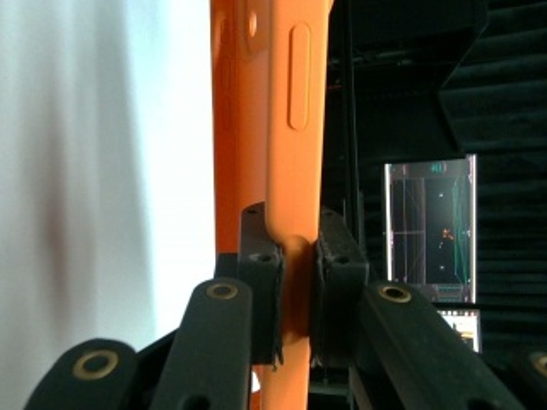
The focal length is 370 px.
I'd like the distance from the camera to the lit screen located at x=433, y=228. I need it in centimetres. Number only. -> 130.4
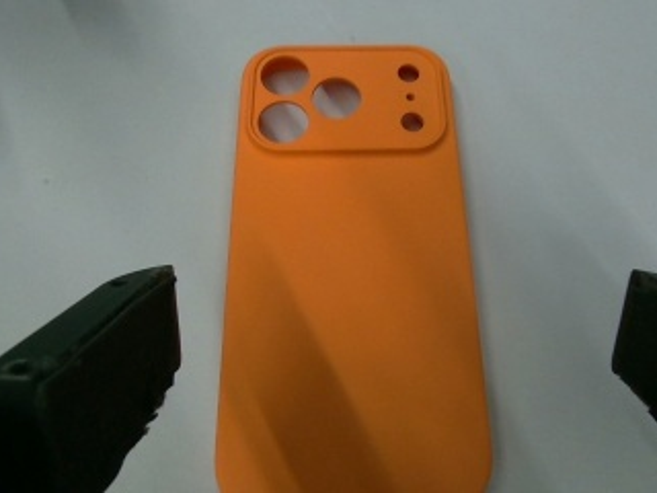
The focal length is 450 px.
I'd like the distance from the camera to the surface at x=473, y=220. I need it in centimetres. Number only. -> 15.0
